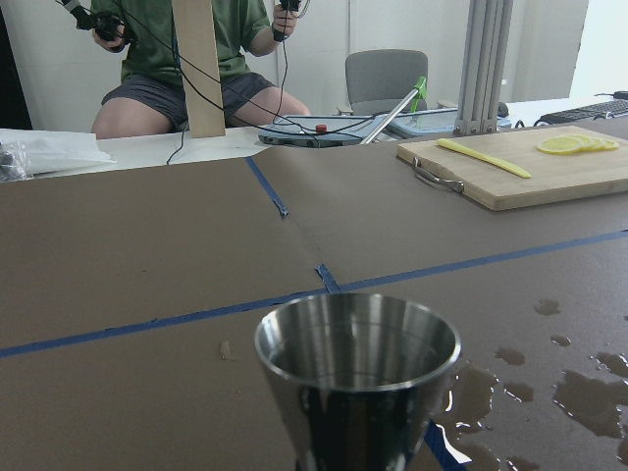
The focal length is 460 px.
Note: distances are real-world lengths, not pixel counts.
How far is the point at (479, 130) located from the point at (483, 413)?
about 62.0 cm
Which is closer to where the photo was taken from, the point at (479, 130) or the point at (162, 149)?
the point at (479, 130)
depth of the point at (370, 130)
about 115.6 cm
Give the depth of the point at (12, 449) relative to the camera.
about 23.3 cm
If I'm looking through this camera, how far away is the point at (483, 413)?
about 24.5 cm
